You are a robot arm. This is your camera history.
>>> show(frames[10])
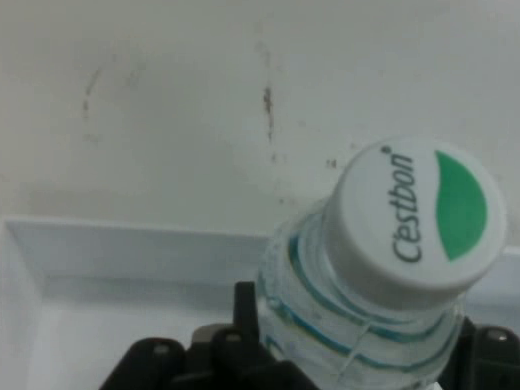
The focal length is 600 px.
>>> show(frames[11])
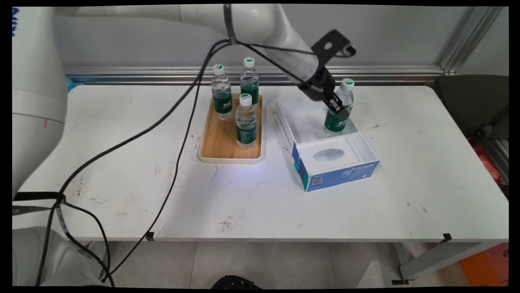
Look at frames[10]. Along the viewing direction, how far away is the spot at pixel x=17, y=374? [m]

It's 0.289 meters away.

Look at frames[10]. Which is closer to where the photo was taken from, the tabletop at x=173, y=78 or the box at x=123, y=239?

The box is in front.

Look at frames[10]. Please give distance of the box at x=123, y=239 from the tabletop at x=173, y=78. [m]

They're about 0.151 meters apart.

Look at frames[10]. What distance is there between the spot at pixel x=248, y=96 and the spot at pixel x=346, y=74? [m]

~0.069 meters

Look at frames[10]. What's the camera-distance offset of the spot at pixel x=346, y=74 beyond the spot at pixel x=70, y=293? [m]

Depth difference is 0.080 meters.

